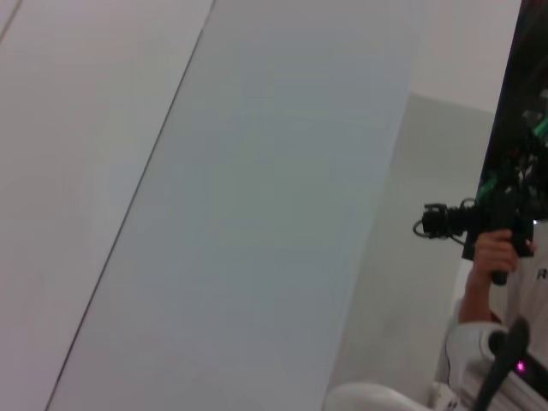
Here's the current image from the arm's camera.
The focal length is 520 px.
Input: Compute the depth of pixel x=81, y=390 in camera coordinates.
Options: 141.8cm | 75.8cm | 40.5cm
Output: 75.8cm
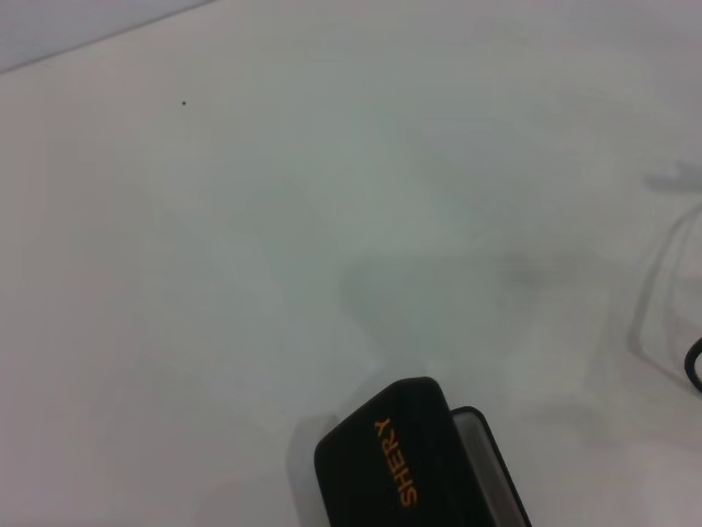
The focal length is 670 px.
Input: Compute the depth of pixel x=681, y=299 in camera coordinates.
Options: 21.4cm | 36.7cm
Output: 36.7cm
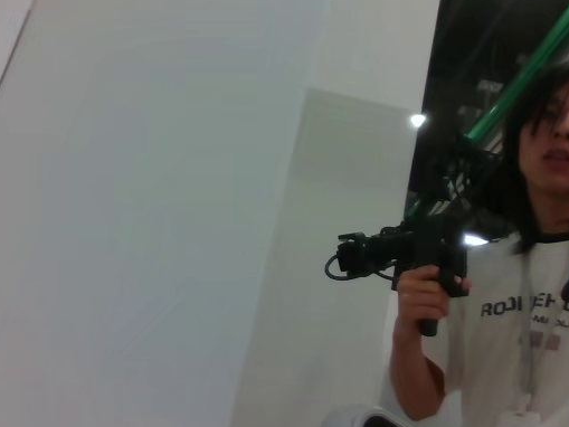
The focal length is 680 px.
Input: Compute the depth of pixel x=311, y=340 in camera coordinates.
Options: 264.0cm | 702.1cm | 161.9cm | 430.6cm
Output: 161.9cm
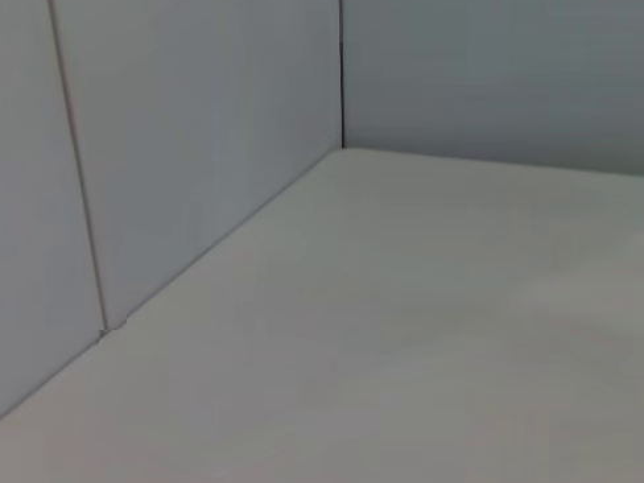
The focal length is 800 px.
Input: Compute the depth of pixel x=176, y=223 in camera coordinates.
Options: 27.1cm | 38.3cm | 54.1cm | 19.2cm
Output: 54.1cm
